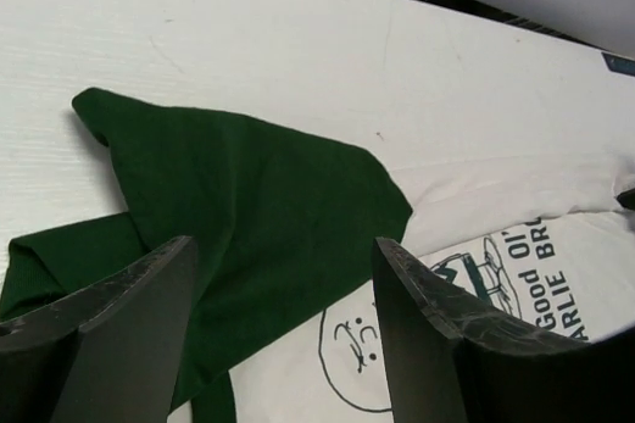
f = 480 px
- I want to know the distance between the gripper fingertips and the white cloth @ 572,270. In m, please.
- Approximately 0.445 metres.
- Estimate depth: the green cloth @ 285,207. In m, please.
- Somewhere near 0.323 metres.
